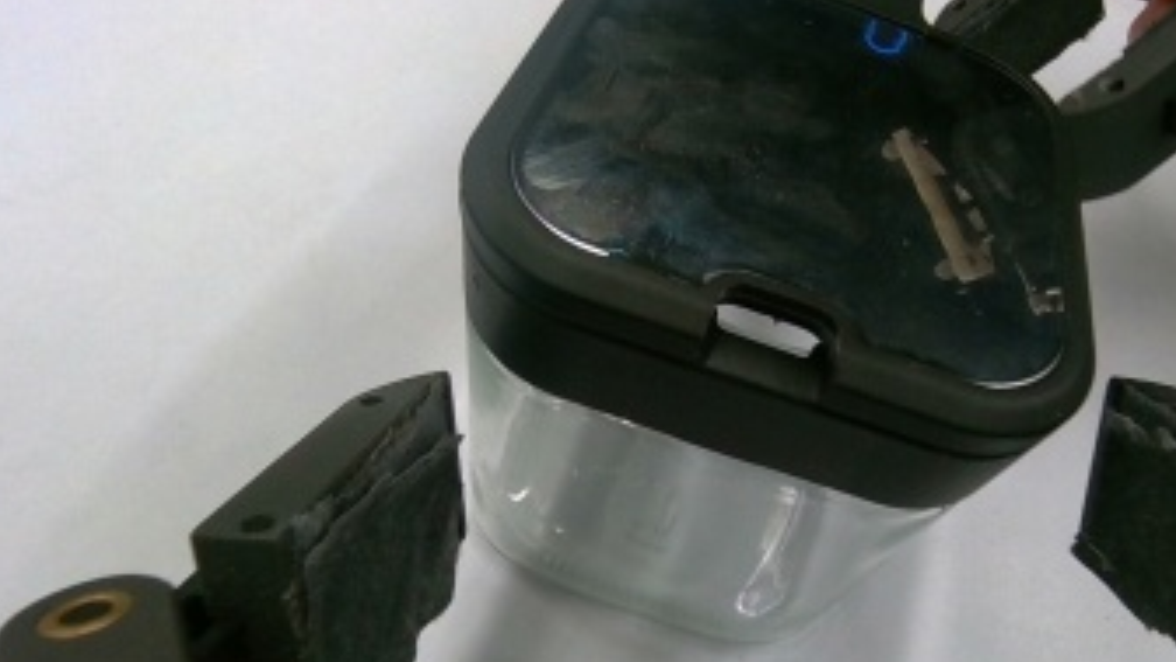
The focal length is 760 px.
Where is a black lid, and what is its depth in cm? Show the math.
Pixel: (750, 148)
Endpoints: (485, 123), (1085, 335)
Size in pixels = √((1085 - 485)² + (335 - 123)²) = 636 px
True size ≈ 7.4 cm
Depth = focal length × true size / size in pixels = 760 × 7.4 / 636 = 8.8 cm
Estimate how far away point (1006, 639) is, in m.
0.162
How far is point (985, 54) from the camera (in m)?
0.118
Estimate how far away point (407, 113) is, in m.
0.205
